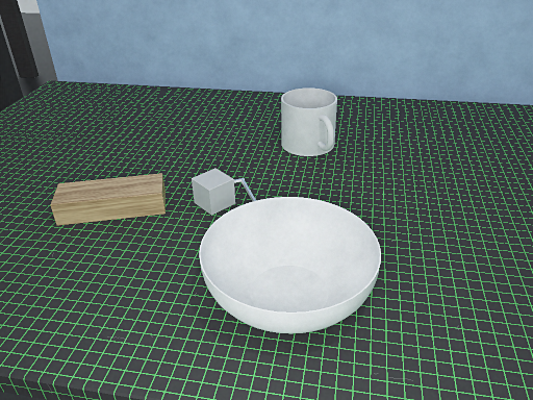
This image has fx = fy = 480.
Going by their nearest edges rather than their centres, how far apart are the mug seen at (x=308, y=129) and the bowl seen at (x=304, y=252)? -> 7.8 inches
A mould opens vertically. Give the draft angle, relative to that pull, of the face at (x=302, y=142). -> 0°
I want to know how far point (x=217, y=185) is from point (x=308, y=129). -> 7.9 inches
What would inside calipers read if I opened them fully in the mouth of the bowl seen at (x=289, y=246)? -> 7.1 inches
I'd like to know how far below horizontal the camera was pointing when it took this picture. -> 34°
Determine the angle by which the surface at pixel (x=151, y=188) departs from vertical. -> 90°
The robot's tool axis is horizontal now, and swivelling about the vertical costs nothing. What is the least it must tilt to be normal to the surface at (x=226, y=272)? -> 51°
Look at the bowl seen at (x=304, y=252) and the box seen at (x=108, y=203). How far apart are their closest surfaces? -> 5.3 inches
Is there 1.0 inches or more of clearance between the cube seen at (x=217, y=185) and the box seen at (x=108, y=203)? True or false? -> True
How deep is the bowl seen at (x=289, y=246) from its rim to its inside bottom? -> 2.5 inches
